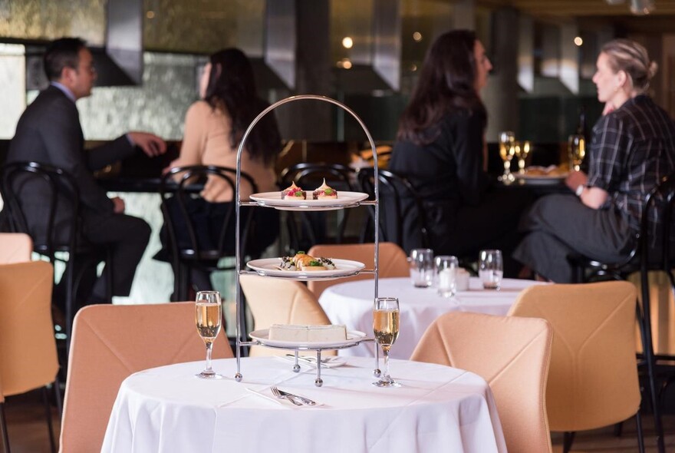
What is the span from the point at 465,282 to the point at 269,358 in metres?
2.05

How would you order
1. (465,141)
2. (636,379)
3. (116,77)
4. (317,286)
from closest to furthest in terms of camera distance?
1. (636,379)
2. (317,286)
3. (465,141)
4. (116,77)

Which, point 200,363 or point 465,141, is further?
point 465,141

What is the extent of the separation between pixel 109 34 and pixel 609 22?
13.5 m

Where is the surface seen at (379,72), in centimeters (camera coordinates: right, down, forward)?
(39, -143, 1755)

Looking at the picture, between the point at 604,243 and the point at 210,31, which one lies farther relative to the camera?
the point at 210,31

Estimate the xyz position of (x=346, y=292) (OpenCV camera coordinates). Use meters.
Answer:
(0.03, 0.22, 6.26)

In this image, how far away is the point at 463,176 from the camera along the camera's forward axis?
27.2ft

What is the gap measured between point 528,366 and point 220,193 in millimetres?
4302

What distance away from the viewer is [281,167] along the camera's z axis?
10860mm

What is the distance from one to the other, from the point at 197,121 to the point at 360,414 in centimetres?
536

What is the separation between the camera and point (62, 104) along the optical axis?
338 inches

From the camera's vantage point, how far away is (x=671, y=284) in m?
7.72

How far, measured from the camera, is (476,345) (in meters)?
4.44

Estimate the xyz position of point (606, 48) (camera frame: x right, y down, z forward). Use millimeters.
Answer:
(1118, -738, 7849)

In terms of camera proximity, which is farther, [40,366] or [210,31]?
[210,31]

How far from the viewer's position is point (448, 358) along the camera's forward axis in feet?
14.7

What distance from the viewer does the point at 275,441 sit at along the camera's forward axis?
131 inches

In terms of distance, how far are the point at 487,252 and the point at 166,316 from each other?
180 cm

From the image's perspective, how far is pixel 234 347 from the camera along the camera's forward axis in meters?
8.55

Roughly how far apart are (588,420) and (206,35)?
9.00 meters

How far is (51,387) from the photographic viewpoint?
26.6 feet

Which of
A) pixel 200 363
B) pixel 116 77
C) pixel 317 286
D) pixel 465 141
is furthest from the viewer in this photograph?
pixel 116 77
